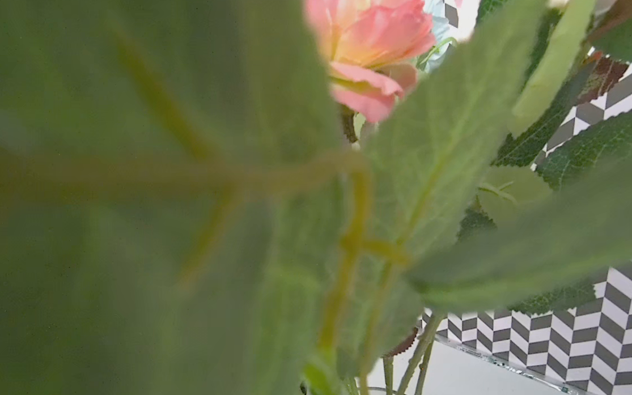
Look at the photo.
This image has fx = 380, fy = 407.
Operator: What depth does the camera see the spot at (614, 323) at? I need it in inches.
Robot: Somewhere near 19.8 in.
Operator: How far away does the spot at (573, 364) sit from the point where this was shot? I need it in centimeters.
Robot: Depth: 54.0 cm.
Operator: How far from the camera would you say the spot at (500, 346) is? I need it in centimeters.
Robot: It's about 59.3 cm away.
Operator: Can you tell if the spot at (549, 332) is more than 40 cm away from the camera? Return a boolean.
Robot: True
